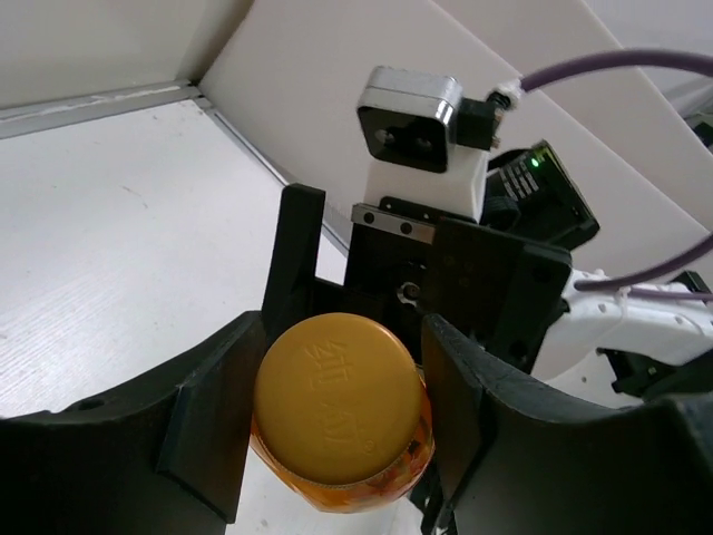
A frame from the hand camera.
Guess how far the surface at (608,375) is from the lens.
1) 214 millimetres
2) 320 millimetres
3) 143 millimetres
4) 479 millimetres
4
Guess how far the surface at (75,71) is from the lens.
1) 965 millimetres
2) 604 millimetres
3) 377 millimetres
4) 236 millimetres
2
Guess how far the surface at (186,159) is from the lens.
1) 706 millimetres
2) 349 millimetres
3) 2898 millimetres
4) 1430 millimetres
1
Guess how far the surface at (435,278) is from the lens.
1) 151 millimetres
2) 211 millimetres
2
